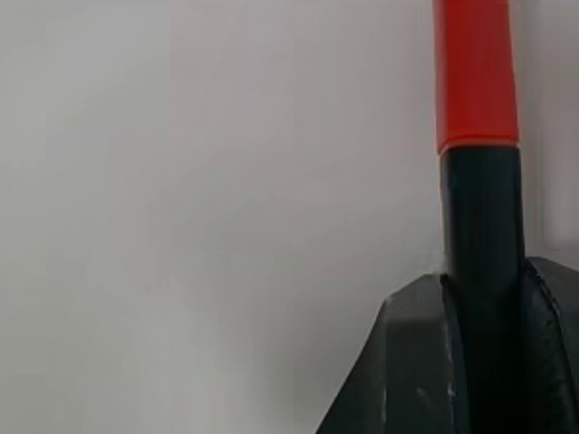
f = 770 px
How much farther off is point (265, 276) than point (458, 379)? By about 3 centimeters.
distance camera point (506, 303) Point (506, 303) sits about 9 centimeters away.
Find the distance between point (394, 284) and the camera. Maybe 10 centimeters.
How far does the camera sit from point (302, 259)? The depth is 10 centimeters.
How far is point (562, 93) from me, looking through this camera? About 10 centimeters from the camera.
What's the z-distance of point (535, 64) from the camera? 10 centimeters.
